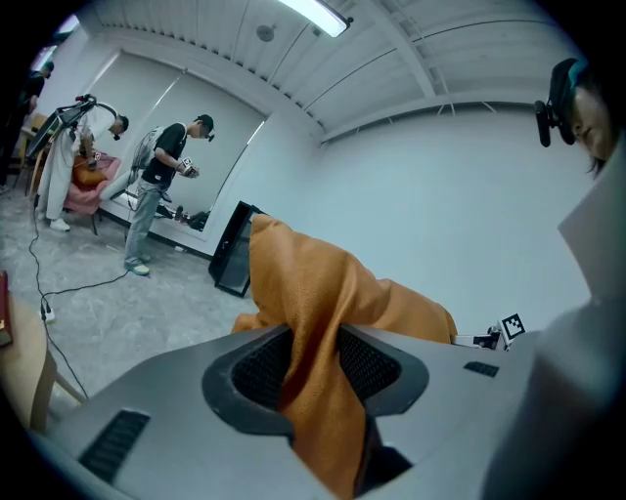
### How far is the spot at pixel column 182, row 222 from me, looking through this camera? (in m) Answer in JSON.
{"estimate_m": 1.743}

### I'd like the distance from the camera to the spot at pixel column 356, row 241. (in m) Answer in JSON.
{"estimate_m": 1.193}

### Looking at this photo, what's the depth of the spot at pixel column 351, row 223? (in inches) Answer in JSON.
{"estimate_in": 51.2}

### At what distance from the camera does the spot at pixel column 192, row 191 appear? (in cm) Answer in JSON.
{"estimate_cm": 174.4}

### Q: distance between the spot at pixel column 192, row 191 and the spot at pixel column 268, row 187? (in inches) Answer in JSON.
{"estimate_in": 46.2}

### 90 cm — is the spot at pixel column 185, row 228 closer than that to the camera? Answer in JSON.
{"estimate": false}

